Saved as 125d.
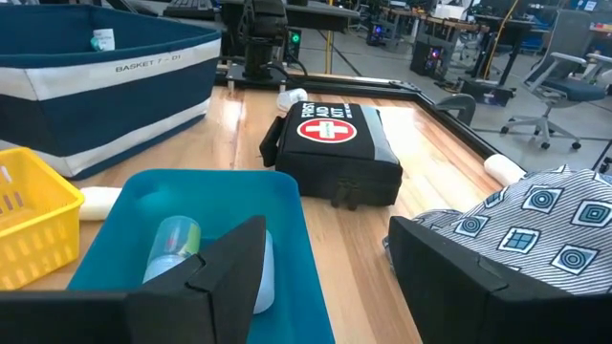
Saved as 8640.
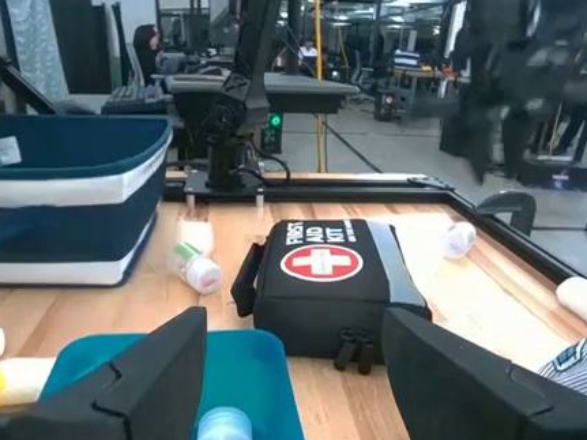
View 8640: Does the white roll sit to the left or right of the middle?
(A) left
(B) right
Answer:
(B)
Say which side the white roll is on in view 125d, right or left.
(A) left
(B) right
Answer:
(B)
